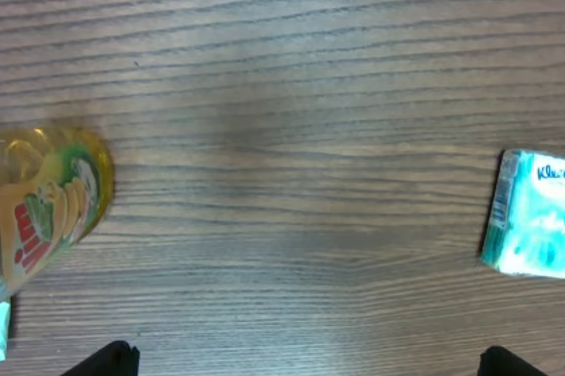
Is the gripper's horizontal pixel coordinate smaller or larger than the bottle at 2,200's, when x is measured from the left edge of the camera image? Larger.
If a crop mistakenly cut the bottle at 2,200 out of the photo, which half was kept, left or right? Right.
Using a heat-style depth colormap where near is light and far is dark, would the bottle at 2,200 or the teal packet at 544,189 be the lighter patch? Answer the teal packet at 544,189 or the bottle at 2,200. The bottle.
Would the teal packet at 544,189 be left of centre in a horizontally flipped copy of this image? Yes.
Should someone who says the teal packet at 544,189 appears right of the gripper in the wrist camera view be corrected? No.
